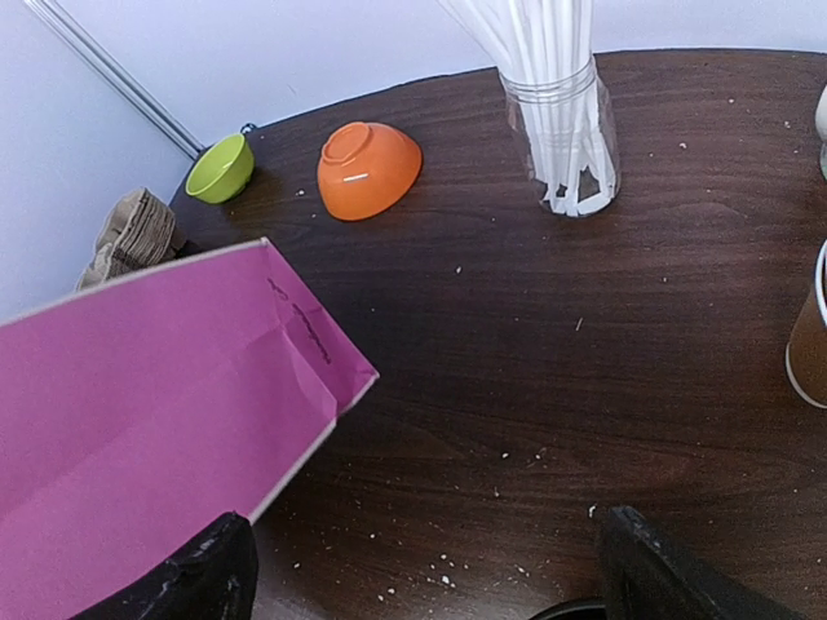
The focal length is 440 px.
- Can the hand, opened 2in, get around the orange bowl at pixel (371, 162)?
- No
